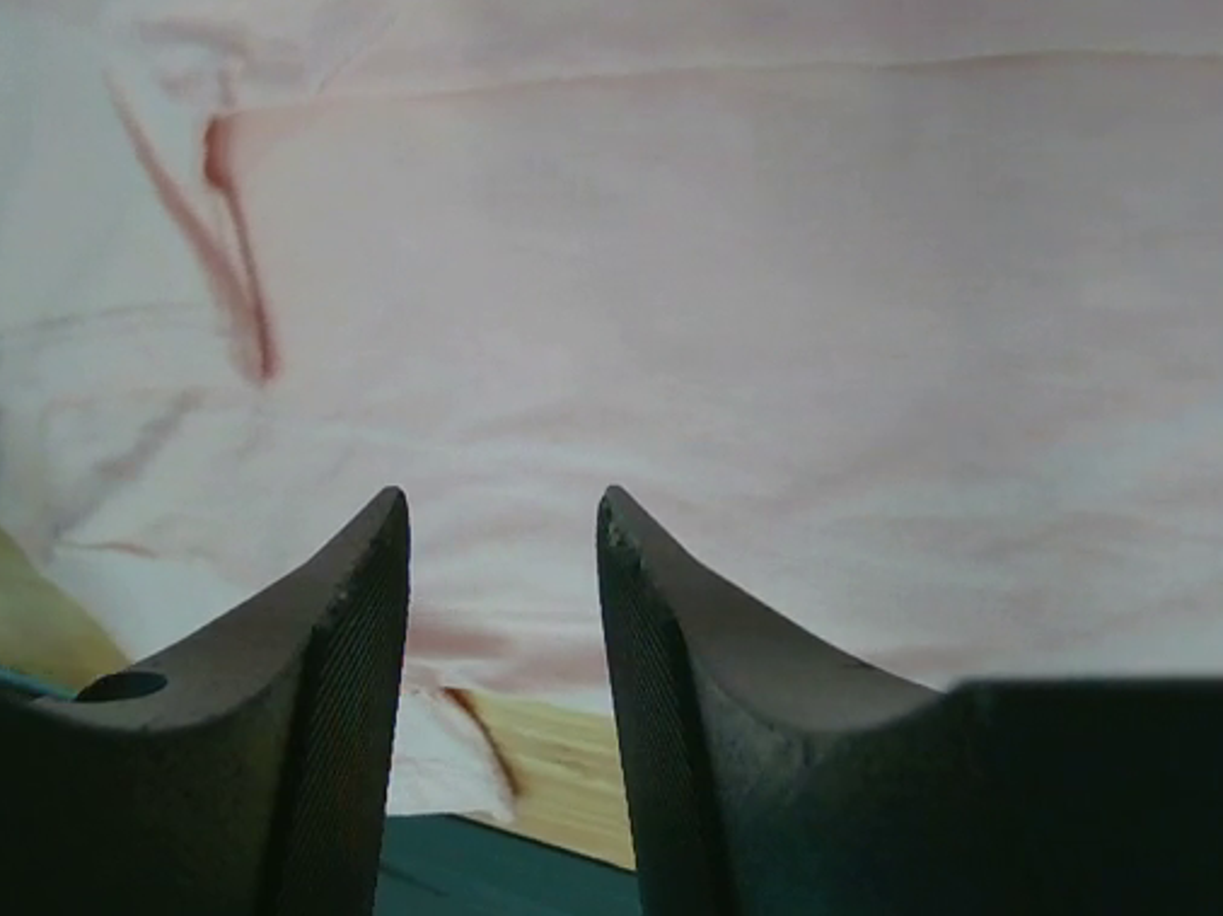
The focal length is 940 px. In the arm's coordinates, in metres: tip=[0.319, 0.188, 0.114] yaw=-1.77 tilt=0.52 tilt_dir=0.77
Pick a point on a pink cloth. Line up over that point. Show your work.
Pink cloth: pixel (798, 172)
Where the gripper would land: (679, 266)
Error right in the picture ~ 0.024 m
Error up in the picture ~ 0.026 m
Picture right, in the arm's axes = (cos(yaw), sin(yaw)) = (cos(-1.77), sin(-1.77)) = (-0.198, -0.980)
Picture up, in the arm's axes = (-sin(yaw), cos(yaw)) = (0.980, -0.198)
Move = error right * picture right + error up * picture up = 0.024 * (-0.198, -0.980) + 0.026 * (0.980, -0.198) = (0.021, -0.029) m
Target = tip + move = (0.319, 0.188) + (0.021, -0.029) = (0.340, 0.159) m
Length of the move = sqrt(0.021**2 + (-0.029)**2) = 0.036 m
Lined up before the move (within 0.02 m)? 0.036 >= 0.02, so no
